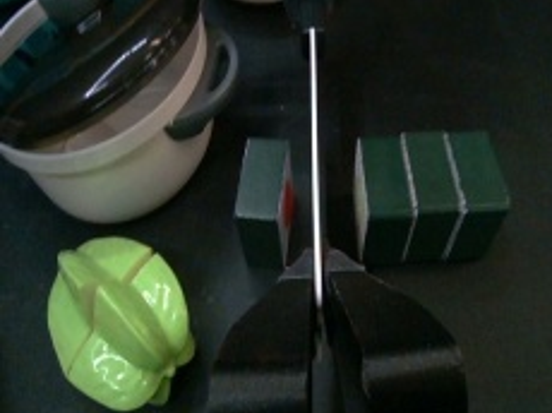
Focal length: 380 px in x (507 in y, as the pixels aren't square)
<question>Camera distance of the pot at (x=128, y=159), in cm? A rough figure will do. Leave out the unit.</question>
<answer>19</answer>
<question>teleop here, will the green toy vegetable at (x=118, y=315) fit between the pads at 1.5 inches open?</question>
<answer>Nope.</answer>
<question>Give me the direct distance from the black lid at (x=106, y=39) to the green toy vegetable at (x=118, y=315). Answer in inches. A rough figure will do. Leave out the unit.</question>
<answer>4</answer>
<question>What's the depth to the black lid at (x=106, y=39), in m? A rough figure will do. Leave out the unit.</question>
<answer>0.17</answer>
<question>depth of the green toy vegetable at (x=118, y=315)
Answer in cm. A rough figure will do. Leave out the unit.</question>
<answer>16</answer>
